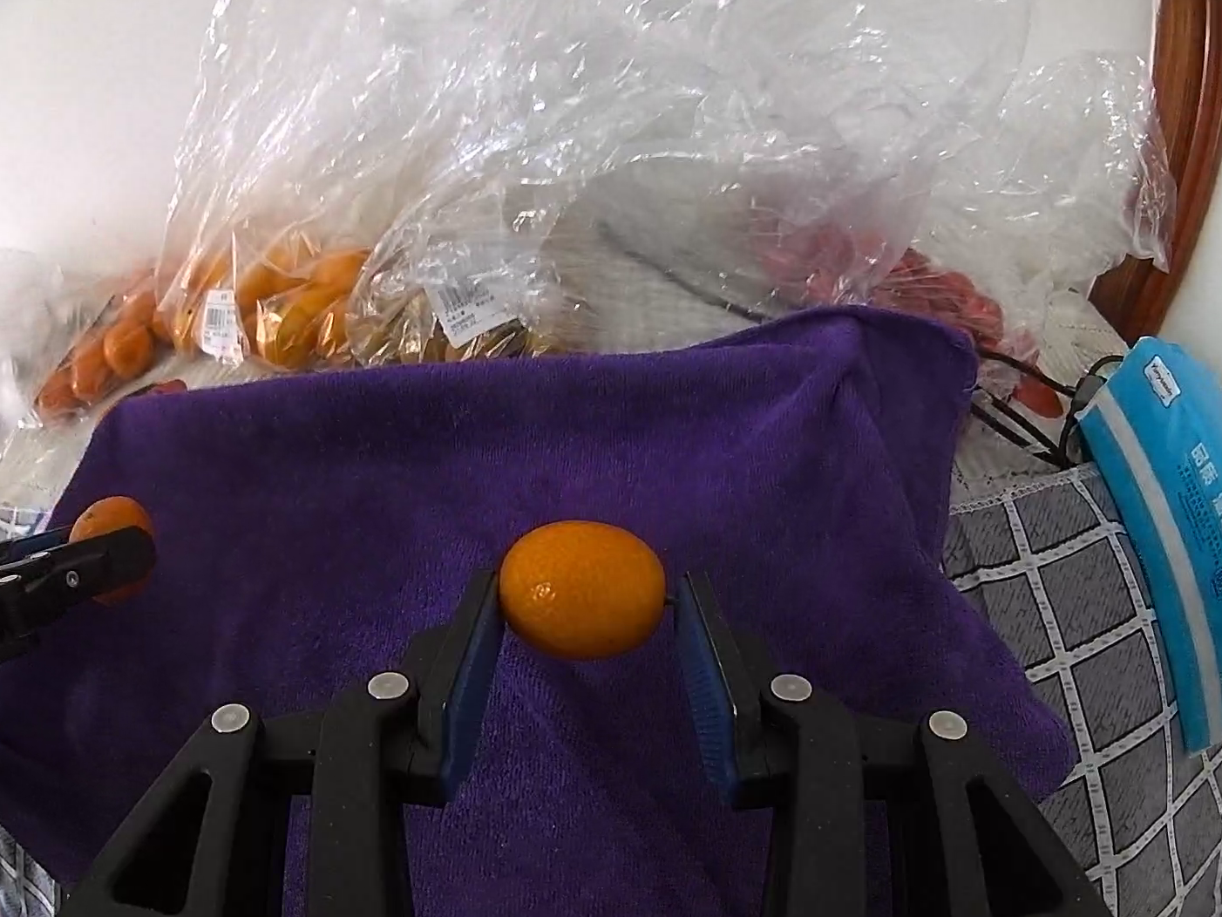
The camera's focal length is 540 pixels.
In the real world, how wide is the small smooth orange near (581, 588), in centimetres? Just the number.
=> 3.5
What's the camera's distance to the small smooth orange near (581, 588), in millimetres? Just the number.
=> 105
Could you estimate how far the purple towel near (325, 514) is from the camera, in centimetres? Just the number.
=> 18.1
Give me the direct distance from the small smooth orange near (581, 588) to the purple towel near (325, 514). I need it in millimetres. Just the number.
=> 122
